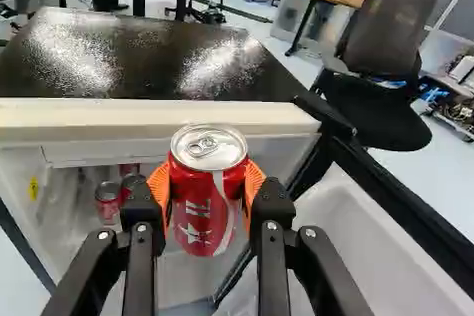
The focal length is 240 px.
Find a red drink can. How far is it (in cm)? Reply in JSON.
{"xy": [208, 180], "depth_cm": 16.1}
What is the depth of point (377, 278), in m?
0.276
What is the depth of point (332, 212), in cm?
31.3
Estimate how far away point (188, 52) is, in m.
0.442
